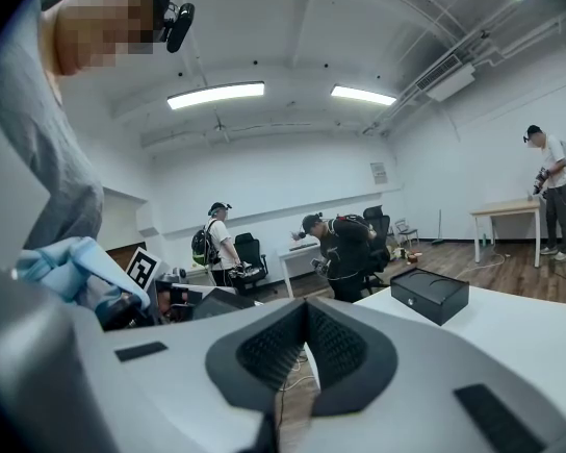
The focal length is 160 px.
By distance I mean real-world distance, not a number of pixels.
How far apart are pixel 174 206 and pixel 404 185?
505.1 centimetres

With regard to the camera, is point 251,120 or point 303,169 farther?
point 303,169

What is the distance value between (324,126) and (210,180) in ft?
8.176

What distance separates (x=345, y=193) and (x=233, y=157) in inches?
91.97

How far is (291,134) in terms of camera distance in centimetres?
292.1

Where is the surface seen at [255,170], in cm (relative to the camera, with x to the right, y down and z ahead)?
(-52.8, -104.2, 284.1)

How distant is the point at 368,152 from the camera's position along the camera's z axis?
3125 millimetres

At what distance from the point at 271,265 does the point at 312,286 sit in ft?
2.800

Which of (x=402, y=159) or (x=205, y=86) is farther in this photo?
(x=402, y=159)

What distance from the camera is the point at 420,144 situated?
92.41 inches

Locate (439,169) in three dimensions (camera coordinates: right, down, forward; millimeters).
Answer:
(3054, -1124, 2105)

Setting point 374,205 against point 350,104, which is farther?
point 374,205

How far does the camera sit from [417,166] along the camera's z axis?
2.598 metres

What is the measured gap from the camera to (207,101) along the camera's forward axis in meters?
1.951

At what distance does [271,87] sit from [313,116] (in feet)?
3.242

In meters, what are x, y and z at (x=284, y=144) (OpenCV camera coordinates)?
(0.004, -1.627, 2.901)

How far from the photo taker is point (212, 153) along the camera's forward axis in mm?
2752

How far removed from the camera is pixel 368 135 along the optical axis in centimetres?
314.2

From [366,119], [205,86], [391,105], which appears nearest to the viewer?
[205,86]

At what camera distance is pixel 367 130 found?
2.940 meters

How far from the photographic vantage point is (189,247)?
274.0 centimetres

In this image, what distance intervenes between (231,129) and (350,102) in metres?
2.247

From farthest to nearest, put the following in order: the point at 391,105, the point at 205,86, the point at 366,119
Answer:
the point at 366,119, the point at 391,105, the point at 205,86
